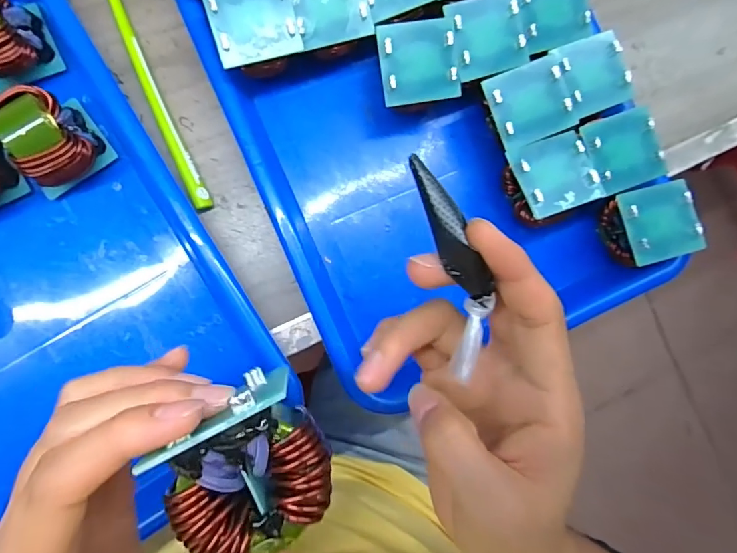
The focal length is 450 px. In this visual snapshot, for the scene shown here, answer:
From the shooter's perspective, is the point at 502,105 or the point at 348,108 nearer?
the point at 502,105

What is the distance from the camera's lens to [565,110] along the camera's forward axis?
0.877 ft

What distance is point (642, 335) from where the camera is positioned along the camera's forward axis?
129.4 cm

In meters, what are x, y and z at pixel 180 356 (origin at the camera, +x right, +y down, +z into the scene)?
(-0.075, 0.031, 0.182)

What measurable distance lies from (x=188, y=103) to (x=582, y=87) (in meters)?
0.246

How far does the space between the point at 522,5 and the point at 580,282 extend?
0.593 feet

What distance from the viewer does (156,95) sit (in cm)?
27.7

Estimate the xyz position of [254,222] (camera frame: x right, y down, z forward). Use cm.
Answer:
(-7.4, -3.6, 29.1)

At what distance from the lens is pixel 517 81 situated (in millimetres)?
267

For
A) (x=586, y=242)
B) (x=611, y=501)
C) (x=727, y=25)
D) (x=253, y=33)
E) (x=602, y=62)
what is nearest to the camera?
(x=253, y=33)

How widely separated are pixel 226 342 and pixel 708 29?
0.433m

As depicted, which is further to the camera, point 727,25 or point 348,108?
point 727,25

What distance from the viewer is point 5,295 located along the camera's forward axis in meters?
0.267

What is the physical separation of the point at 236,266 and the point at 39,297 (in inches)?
4.63

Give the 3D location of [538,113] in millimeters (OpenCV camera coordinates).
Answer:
(101, -98, 267)

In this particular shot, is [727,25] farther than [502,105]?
Yes

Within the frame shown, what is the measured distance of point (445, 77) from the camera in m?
0.266

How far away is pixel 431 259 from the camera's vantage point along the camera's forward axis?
0.478 feet

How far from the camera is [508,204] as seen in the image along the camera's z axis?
0.304m

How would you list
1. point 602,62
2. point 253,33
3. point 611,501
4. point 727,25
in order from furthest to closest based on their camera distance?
point 611,501 > point 727,25 > point 602,62 > point 253,33

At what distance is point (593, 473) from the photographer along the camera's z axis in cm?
143.4

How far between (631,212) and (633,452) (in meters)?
1.390

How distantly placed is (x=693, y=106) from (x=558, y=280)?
18.5 centimetres
